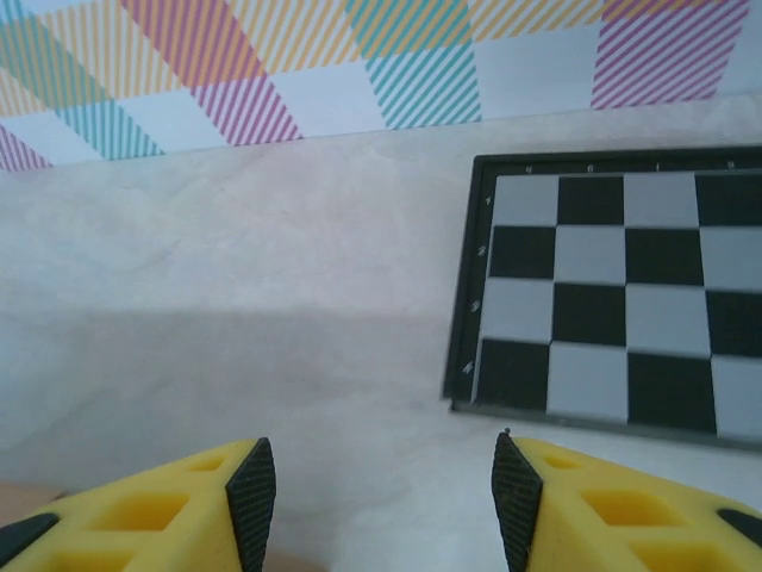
Does the checkerboard at pixel (607, 310) lie closer than 100 millimetres to the tips of the claw? (yes/no) No
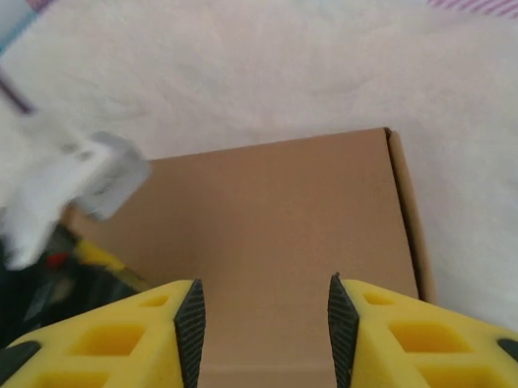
Does the paper box at pixel (265, 198) lie closer than 500 millimetres to the tips of the claw? (yes/no) Yes
